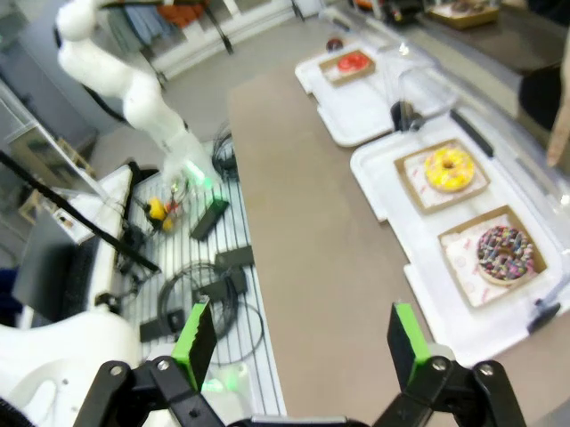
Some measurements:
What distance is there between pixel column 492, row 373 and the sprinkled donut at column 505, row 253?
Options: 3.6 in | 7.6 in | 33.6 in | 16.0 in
16.0 in

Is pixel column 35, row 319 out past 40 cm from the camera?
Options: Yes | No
Yes

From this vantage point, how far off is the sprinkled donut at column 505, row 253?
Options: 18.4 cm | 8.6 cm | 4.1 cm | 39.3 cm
39.3 cm

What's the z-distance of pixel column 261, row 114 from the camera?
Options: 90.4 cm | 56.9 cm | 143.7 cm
90.4 cm

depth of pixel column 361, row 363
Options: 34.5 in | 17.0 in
17.0 in

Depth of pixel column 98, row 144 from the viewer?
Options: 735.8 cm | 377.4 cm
377.4 cm

